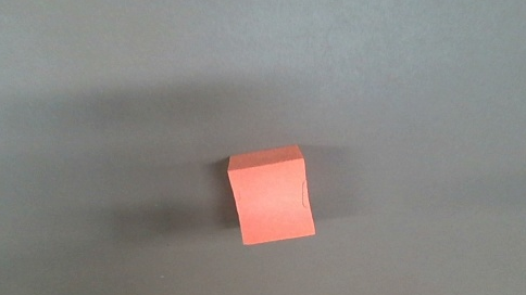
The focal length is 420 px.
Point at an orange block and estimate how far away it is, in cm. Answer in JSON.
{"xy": [267, 178], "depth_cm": 32.3}
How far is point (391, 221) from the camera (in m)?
0.387
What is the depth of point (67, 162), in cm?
38.0
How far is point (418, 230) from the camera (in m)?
0.389
